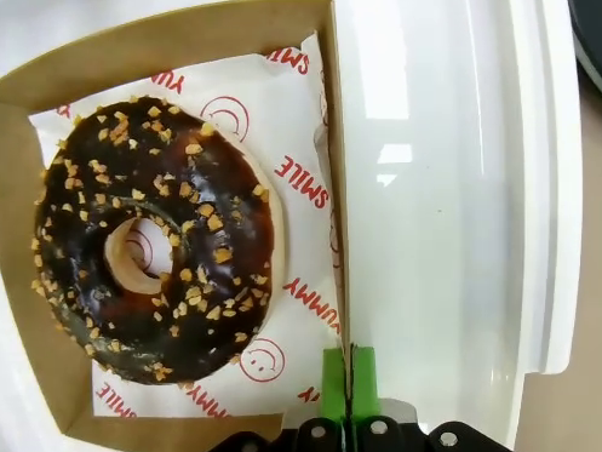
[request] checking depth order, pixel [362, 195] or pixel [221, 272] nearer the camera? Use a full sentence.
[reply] Comparing how far pixel [362, 195] and pixel [221, 272] are from the camera, the nearer is pixel [221, 272].
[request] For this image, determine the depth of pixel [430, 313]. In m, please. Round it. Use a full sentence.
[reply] The depth of pixel [430, 313] is 0.15 m.
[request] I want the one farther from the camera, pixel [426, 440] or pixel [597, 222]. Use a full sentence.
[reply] From the camera's viewpoint, the farther of pixel [426, 440] and pixel [597, 222] is pixel [597, 222].
